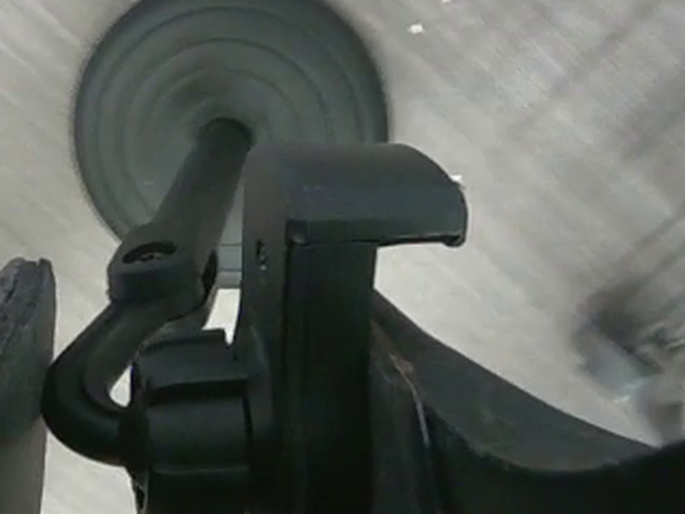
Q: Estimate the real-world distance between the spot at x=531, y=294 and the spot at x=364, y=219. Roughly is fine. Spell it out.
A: Twenty-three centimetres
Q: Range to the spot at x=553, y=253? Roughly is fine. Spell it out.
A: Thirty-two centimetres
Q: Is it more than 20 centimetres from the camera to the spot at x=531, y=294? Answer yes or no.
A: Yes
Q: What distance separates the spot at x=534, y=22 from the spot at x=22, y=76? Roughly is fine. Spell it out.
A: Eighteen centimetres
